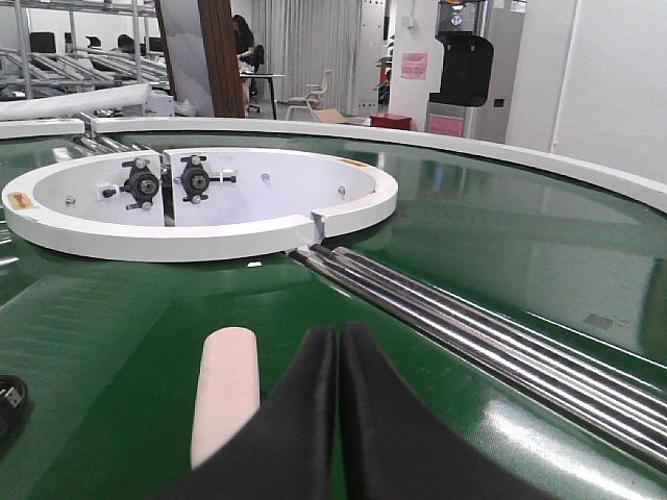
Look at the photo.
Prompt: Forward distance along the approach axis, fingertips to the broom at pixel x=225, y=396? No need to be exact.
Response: 16cm

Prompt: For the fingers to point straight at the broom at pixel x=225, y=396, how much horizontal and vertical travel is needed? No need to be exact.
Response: left: 6cm / down: 13cm

